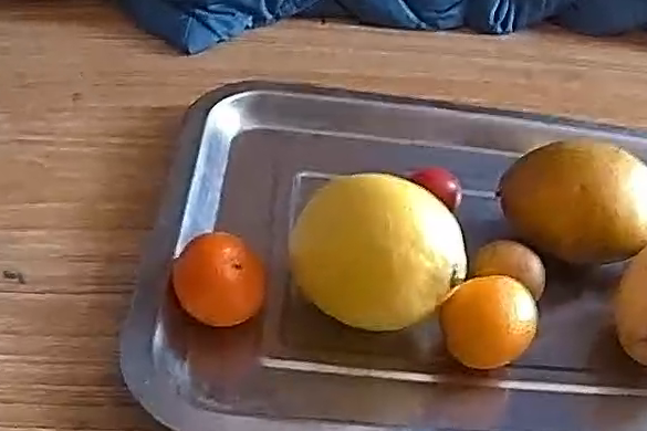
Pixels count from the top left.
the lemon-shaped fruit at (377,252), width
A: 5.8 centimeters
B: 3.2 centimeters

A

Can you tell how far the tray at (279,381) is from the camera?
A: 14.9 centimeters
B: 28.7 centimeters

B

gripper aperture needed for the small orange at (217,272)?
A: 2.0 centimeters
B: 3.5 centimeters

B

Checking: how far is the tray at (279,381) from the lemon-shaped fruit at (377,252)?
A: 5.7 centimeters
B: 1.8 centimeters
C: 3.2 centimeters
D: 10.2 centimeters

A

